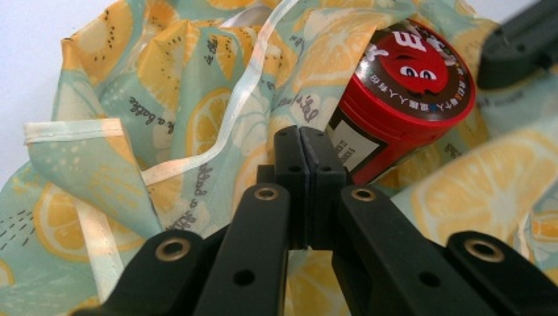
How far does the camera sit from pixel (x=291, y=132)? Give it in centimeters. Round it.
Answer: Maybe 11 centimeters.
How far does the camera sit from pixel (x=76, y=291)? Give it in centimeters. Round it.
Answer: Maybe 10 centimeters.
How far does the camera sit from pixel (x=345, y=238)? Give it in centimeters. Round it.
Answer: Maybe 7 centimeters.
